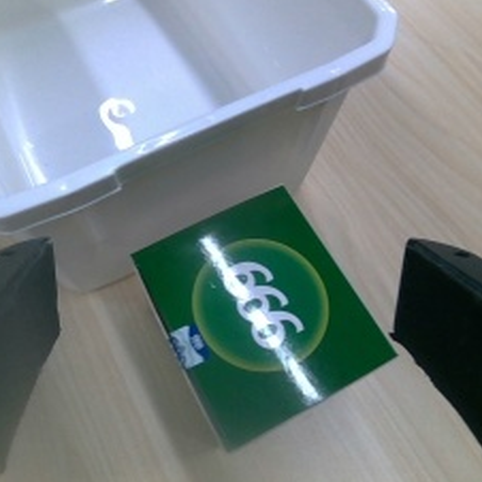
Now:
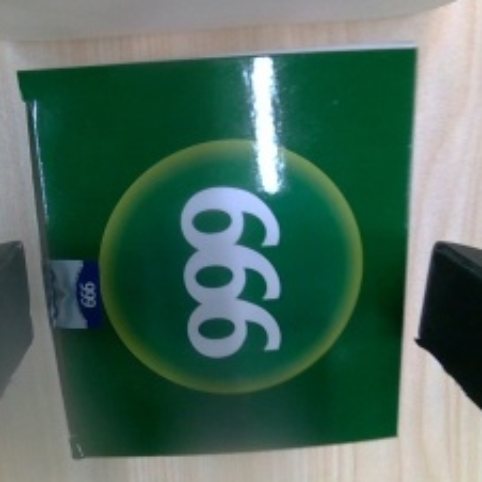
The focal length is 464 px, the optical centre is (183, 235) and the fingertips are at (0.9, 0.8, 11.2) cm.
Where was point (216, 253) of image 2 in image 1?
[248, 293]
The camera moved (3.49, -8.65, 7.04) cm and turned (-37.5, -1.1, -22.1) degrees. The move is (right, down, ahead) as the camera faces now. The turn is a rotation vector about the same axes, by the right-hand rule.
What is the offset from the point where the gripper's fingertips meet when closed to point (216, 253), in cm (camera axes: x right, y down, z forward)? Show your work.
Same point in image 1: (248, 293)
Lens distortion: small
With the camera's turn undone = (248, 293) rotated by (37.5, 1.1, 22.1) degrees = (301, -1)
Shift in y = -1 - 253 = -254 px
Pixels from centre = -1 - 235 = -236 px
Depth = (focal length * move down - pixels from centre * move ahead) / shift = (464 * (-8.65) - (-236) * 7.04) / (-254) = (-4013.6 - (-1661.44)) / (-254) = -2352.16 / (-254) = 9.3 cm
Right of the camera = (x - centre x) * depth / focal length = (216 - 183) * 9.3 / 464 = 0.7 cm
Down from the camera = (y - centre y) * depth / focal length = (253 - 235) * 9.3 / 464 = 0.4 cm
From the fingertips = (right, down, depth) - fingertips = (0.7, 0.4, 9.3) - (0.9, 0.8, 11.2) = (-0.2, -0.4, -1.9) cm
Between the fingers? maybe
